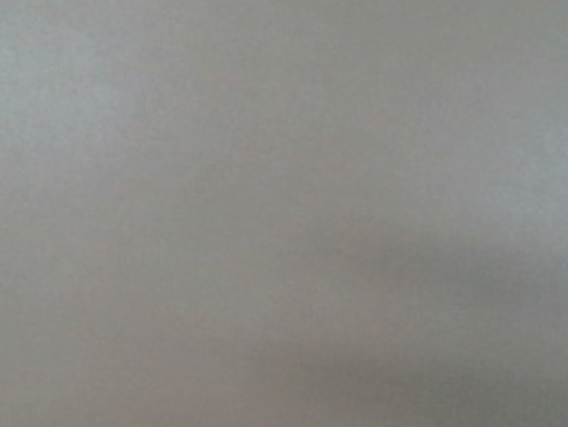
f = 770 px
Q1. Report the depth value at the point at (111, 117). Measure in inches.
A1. Roughly 21.5 in from the viewpoint.

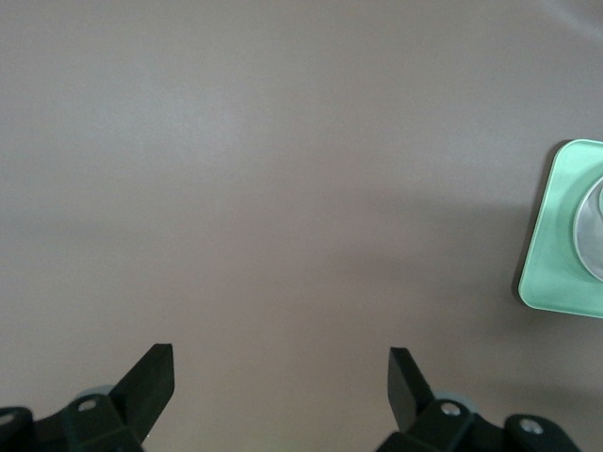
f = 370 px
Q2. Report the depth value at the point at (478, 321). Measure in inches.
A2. Roughly 23.3 in from the viewpoint.

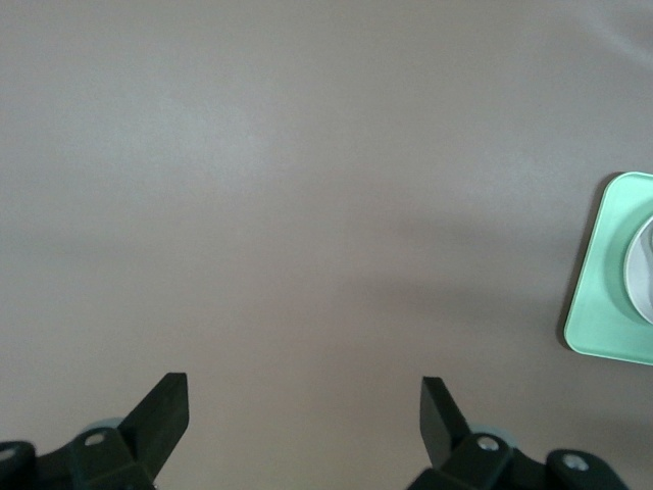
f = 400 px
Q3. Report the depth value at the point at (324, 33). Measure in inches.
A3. Roughly 20.3 in from the viewpoint.

